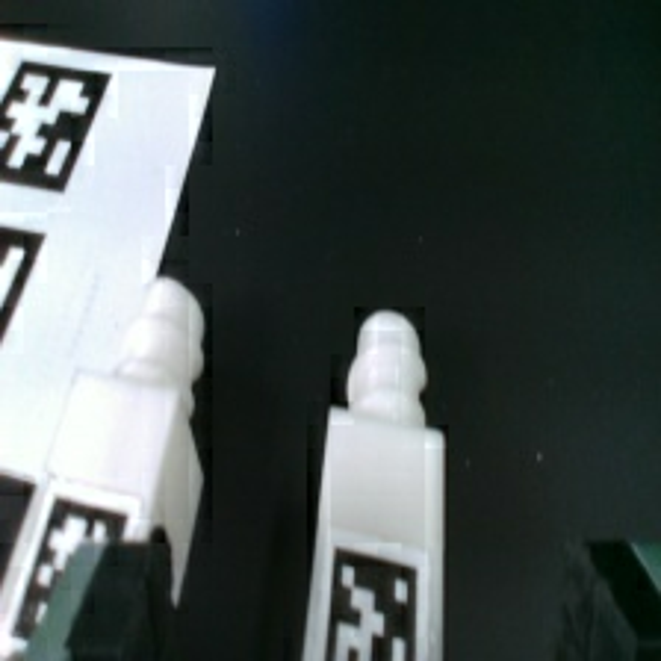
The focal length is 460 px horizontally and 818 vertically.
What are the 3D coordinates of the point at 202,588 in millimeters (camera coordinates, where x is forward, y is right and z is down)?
(138, -39, 44)

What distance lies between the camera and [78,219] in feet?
0.631

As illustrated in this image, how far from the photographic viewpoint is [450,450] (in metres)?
0.156

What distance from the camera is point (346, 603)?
0.107m

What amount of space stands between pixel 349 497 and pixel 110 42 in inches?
7.79

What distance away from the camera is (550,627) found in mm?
135

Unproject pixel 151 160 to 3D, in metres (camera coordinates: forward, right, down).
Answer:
(0.206, -0.081, -0.041)

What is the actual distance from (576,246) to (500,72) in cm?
6.8

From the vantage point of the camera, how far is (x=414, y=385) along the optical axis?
0.138m

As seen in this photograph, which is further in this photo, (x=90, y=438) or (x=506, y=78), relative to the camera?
(x=506, y=78)

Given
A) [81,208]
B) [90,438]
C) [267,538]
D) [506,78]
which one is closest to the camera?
[90,438]

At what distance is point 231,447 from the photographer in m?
0.155

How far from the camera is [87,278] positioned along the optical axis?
0.594 ft

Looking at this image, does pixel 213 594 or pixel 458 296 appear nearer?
pixel 213 594

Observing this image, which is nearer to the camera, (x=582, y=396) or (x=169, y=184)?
(x=582, y=396)

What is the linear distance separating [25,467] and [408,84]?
181mm

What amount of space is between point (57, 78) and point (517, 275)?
0.715ft

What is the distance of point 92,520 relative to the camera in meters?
0.115

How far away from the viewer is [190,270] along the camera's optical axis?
18.4 cm

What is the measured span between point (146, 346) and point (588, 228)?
6.73 inches

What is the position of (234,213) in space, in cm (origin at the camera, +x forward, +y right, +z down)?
(19.4, -4.2, -2.6)

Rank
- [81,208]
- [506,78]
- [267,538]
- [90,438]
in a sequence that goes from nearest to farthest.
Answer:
[90,438] < [267,538] < [81,208] < [506,78]
